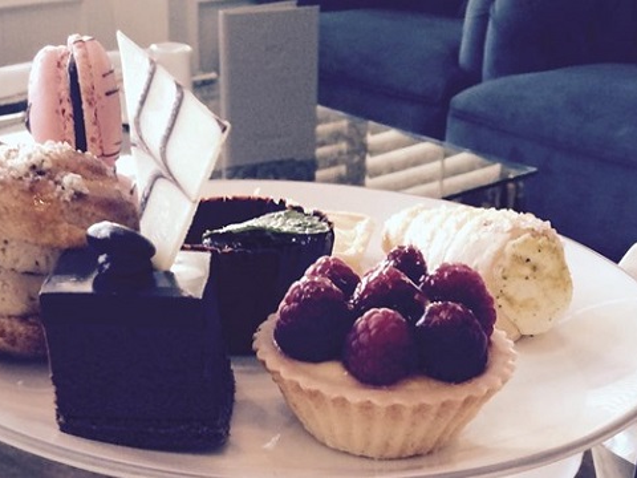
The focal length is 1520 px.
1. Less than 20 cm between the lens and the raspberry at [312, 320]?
No.
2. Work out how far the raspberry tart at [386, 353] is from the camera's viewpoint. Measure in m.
Around 0.319 m.
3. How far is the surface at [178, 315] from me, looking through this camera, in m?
Around 0.309 m.
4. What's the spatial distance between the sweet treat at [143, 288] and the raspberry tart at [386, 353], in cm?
Around 5.3 cm.
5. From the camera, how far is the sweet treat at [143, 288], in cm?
Around 30.8 cm.
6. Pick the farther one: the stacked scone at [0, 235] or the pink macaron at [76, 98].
The pink macaron.
